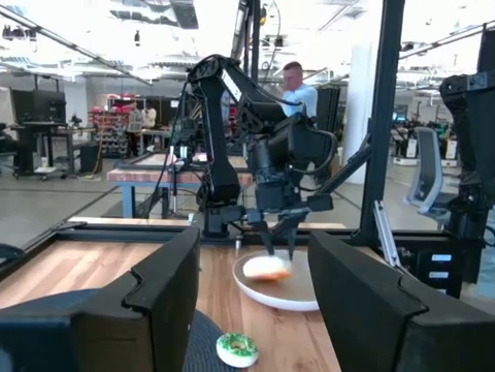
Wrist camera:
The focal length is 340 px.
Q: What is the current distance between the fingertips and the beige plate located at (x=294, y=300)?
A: Around 45 centimeters.
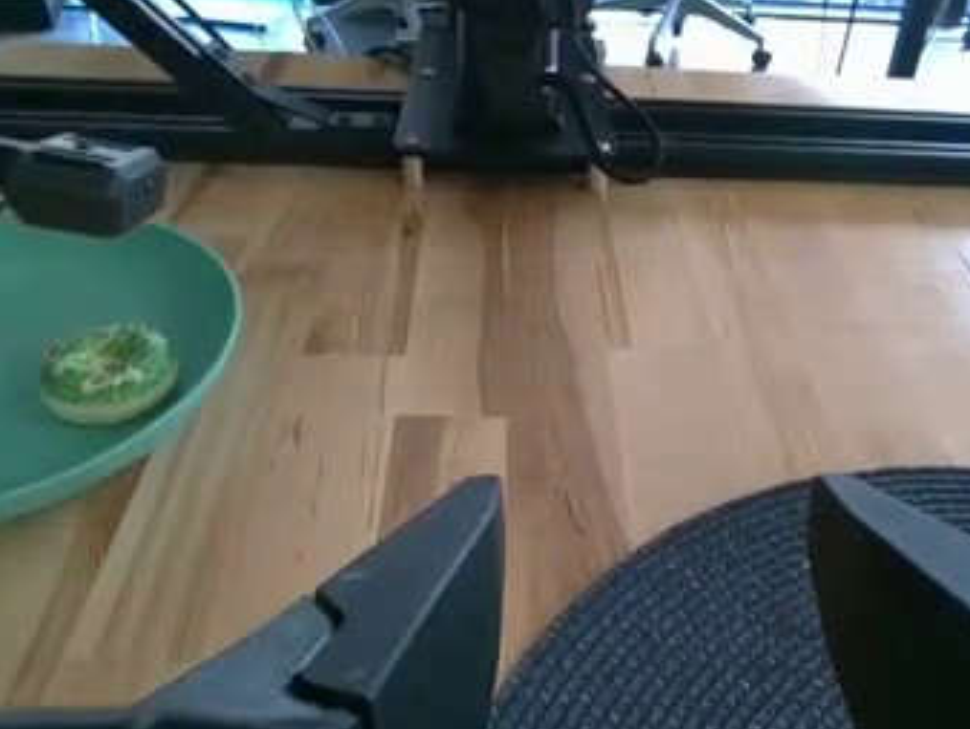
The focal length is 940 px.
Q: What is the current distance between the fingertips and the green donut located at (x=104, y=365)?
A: Around 31 centimeters.
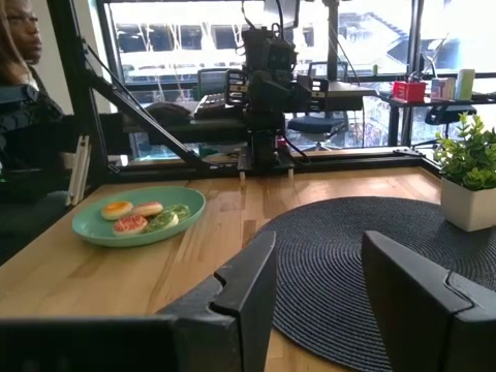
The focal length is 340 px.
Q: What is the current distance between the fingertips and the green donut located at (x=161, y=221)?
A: Around 45 centimeters.
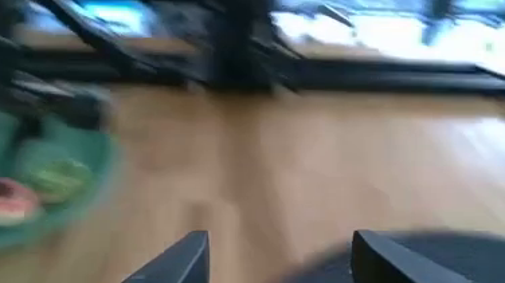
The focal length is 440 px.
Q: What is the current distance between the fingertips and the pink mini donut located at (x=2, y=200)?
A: Around 29 centimeters.
